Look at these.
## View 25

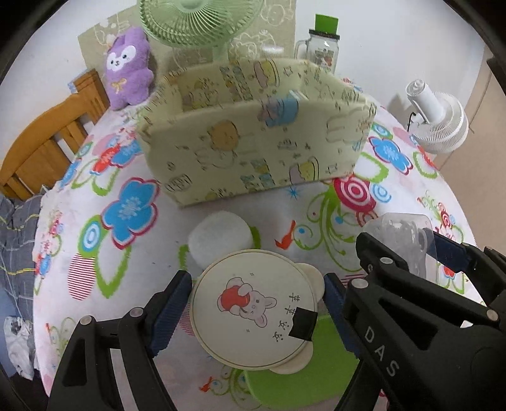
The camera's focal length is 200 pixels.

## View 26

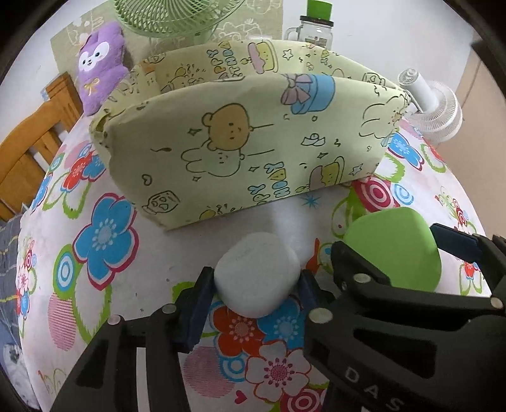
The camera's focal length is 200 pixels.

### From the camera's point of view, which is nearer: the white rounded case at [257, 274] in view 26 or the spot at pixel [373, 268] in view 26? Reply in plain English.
The white rounded case at [257, 274] in view 26 and the spot at pixel [373, 268] in view 26 differ in depth, and the closer of them is the spot at pixel [373, 268] in view 26.

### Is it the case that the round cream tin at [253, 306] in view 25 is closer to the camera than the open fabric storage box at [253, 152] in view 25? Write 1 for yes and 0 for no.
1

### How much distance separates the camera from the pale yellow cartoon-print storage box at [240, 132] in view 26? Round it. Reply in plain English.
Looking through the camera, the pale yellow cartoon-print storage box at [240, 132] in view 26 is about 3 inches away.

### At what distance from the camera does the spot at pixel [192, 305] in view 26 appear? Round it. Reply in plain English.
The distance from the camera to the spot at pixel [192, 305] in view 26 is 3 inches.

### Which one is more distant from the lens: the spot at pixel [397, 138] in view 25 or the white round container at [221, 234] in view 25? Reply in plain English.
Of the spot at pixel [397, 138] in view 25 and the white round container at [221, 234] in view 25, the more remote from the camera is the spot at pixel [397, 138] in view 25.

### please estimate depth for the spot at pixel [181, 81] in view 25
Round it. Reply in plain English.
Judging by eye, the spot at pixel [181, 81] in view 25 is 7 inches from the camera.

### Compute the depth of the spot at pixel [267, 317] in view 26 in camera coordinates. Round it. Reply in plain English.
Seen from the camera, the spot at pixel [267, 317] in view 26 lies at a depth of 4 inches.

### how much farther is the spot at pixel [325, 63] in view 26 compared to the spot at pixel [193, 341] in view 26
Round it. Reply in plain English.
Subtracting the depth of the spot at pixel [193, 341] in view 26 from that of the spot at pixel [325, 63] in view 26 gives 3 inches.

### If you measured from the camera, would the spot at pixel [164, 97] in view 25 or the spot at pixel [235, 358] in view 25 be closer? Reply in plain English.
Depth-wise, of the spot at pixel [164, 97] in view 25 and the spot at pixel [235, 358] in view 25, the nearer is the spot at pixel [235, 358] in view 25.

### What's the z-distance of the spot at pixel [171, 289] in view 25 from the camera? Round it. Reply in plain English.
The photo places the spot at pixel [171, 289] in view 25 at a depth of 3 inches.

